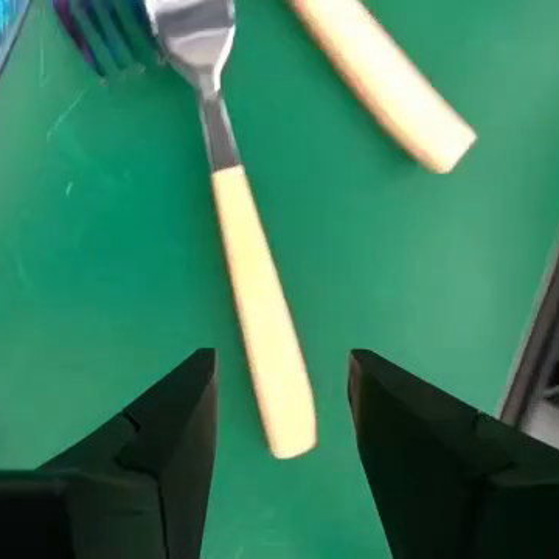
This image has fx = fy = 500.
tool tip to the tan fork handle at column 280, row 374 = 0.07 m
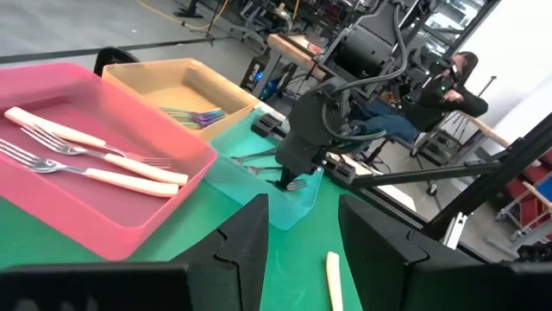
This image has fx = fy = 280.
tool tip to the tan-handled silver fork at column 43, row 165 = 0.35 m
